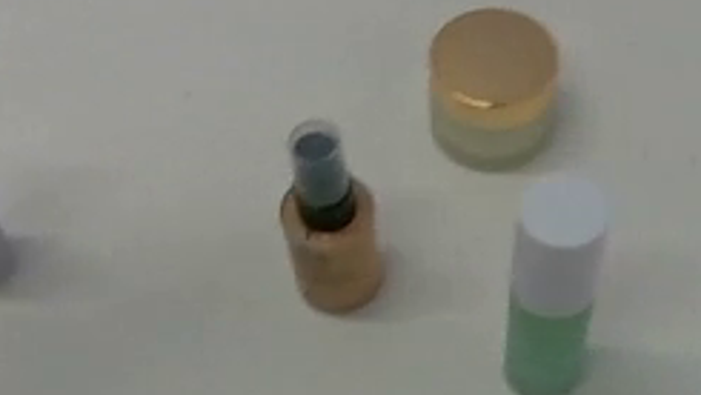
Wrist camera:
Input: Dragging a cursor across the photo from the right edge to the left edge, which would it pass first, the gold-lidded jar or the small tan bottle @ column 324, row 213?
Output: The gold-lidded jar
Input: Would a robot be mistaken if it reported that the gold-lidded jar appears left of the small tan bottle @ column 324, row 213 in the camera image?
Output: Yes
